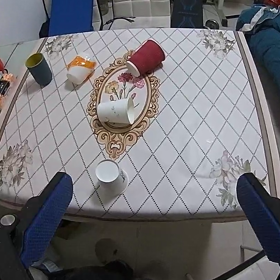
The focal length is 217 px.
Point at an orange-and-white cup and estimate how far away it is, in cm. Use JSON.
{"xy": [80, 68], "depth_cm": 66.6}
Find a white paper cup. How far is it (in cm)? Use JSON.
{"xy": [110, 175], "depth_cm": 44.6}
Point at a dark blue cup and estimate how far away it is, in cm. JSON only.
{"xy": [38, 68], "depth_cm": 64.3}
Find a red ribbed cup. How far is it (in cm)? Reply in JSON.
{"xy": [146, 58], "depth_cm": 67.1}
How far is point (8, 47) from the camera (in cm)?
88.8
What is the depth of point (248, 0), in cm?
236.0
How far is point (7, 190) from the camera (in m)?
0.500
